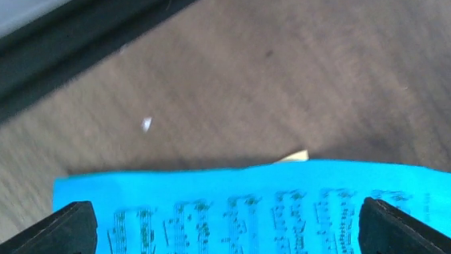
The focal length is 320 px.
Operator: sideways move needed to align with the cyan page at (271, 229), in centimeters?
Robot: The arm's lateral step to align the jaws with the cyan page at (271, 229) is 3.5 cm to the right.
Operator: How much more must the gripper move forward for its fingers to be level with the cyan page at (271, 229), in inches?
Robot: For the fingertips to be even with the cyan page at (271, 229), the arm must advance 4.2 in.
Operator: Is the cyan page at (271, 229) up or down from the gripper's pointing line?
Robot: For pointing at the cyan page at (271, 229), the required vertical shift in the gripper frame is down.
